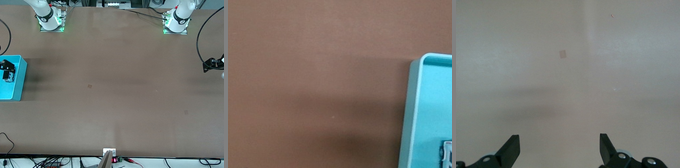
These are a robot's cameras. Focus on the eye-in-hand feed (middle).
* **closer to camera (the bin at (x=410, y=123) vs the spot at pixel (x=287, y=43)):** the bin at (x=410, y=123)
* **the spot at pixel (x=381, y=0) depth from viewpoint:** 464 mm
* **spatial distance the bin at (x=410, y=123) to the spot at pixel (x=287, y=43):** 263 mm
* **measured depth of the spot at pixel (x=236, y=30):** 481 mm
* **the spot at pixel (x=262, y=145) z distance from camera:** 498 mm
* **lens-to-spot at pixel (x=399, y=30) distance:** 467 mm
